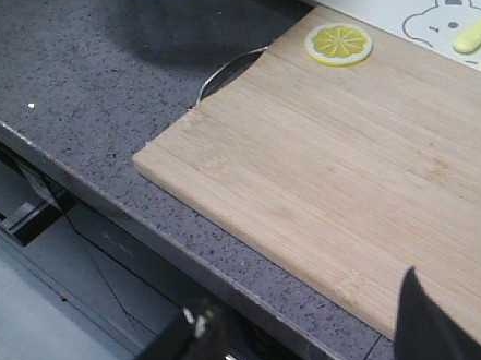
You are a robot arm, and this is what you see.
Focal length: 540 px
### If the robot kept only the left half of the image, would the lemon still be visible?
No

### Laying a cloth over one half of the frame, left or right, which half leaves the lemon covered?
Right

